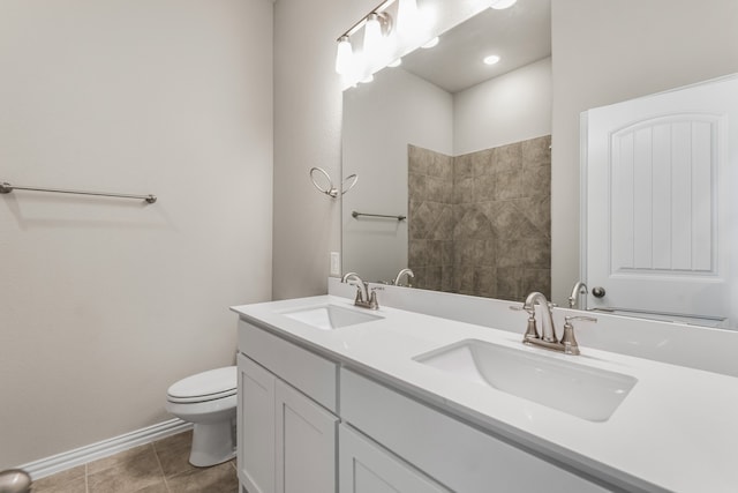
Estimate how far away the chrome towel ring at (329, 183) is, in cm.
185.4
